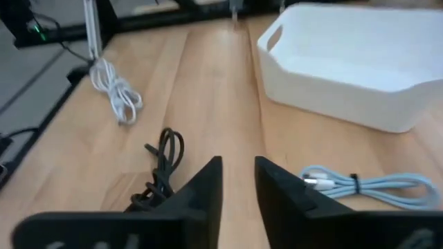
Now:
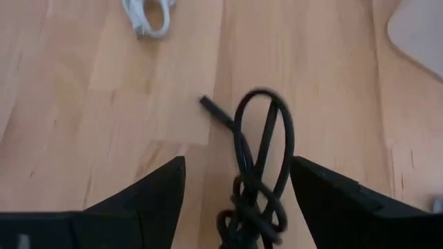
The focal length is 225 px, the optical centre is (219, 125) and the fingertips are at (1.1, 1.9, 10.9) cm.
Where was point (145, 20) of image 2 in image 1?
[123, 116]
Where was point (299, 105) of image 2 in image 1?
[208, 143]
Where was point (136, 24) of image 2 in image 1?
[118, 118]
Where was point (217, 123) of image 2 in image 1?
[153, 156]
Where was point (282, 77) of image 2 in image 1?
[200, 130]
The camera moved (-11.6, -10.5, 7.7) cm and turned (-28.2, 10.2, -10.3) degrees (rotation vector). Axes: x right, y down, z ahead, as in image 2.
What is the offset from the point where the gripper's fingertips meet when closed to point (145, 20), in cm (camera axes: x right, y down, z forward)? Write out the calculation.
In image 1: (123, 116)
Lens distortion: small
With the camera's turn undone = (123, 116) rotated by (28.2, -10.2, 10.3) degrees = (61, -45)
Parallax in x = 61 - 145 = -84 px
Pixels from centre = 61 - 219 = -158 px
Depth = (focal length · move right - pixels from centre · move ahead) / parallax = (225 · (-11.6) - (-158) · 7.7) / (-84) = (-2610 - (-1216.6)) / (-84) = -1393.4 / (-84) = 16.6 cm
Right of the camera = (x - centre x) · depth / focal length = (145 - 219) · 16.6 / 225 = -5.5 cm
Down from the camera = (y - centre y) · depth / focal length = (20 - 125) · 16.6 / 225 = -7.7 cm
From the fingertips = (right, down, depth) - fingertips = (-5.5, -7.7, 16.6) - (1.1, 1.9, 10.9) = (-6.6, -9.6, 5.7) cm
Between the fingers? no
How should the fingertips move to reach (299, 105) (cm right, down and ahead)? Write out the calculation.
In image 1: (208, 143)
Lens distortion: small
With the camera's turn undone = (208, 143) rotated by (28.2, -10.2, 10.3) degrees = (171, 19)
Parallax in x = 171 - 299 = -128 px
Pixels from centre = 171 - 219 = -48 px
Depth = (focal length · move right - pixels from centre · move ahead) / parallax = (225 · (-11.6) - (-48) · 7.7) / (-128) = (-2610 - (-369.6)) / (-128) = -2240.4 / (-128) = 17.5 cm
Right of the camera = (x - centre x) · depth / focal length = (299 - 219) · 17.5 / 225 = 6.2 cm
Down from the camera = (y - centre y) · depth / focal length = (105 - 125) · 17.5 / 225 = -1.6 cm
From the fingertips = (right, down, depth) - fingertips = (6.2, -1.6, 17.5) - (1.1, 1.9, 10.9) = (5.1, -3.5, 6.6) cm
Between the fingers? no
